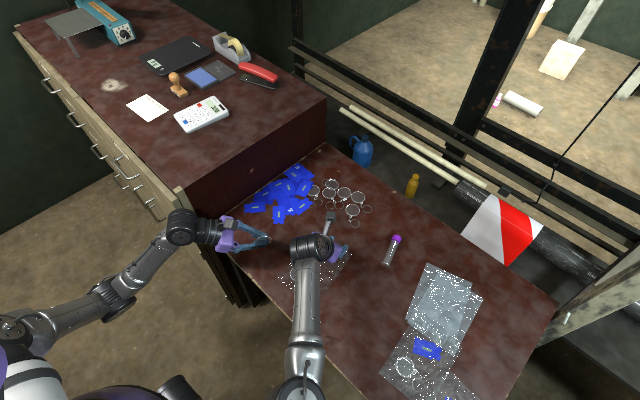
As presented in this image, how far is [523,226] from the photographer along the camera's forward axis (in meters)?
1.065

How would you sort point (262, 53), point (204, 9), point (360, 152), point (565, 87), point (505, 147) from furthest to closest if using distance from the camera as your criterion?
point (565, 87)
point (262, 53)
point (505, 147)
point (204, 9)
point (360, 152)

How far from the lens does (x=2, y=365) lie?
0.312 metres

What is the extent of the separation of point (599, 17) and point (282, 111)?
339.0 cm

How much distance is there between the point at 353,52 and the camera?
2.949m

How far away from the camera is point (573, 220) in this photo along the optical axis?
1932 mm

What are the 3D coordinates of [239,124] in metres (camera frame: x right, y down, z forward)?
(-0.249, -0.233, 1.051)

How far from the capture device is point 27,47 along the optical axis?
1.337 m

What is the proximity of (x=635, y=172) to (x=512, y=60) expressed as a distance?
1.777m

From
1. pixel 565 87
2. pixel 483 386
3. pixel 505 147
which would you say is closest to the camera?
pixel 483 386

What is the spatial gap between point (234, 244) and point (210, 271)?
1.710 feet

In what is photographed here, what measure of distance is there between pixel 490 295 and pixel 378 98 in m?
0.930

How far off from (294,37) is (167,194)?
3.849 feet

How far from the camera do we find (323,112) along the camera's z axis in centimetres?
117.4

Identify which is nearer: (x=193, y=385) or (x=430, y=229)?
(x=430, y=229)

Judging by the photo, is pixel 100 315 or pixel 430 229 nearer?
pixel 100 315

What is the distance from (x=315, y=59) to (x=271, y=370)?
1.451 metres

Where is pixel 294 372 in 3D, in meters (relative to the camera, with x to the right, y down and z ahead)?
(-0.045, 0.306, 0.603)

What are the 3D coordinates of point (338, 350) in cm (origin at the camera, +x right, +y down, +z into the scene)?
(4.7, 37.9, 85.7)

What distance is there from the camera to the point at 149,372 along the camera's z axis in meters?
1.455

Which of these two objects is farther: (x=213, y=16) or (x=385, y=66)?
(x=385, y=66)

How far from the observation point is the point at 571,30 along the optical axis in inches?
118.61

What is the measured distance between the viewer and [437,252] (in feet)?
3.356
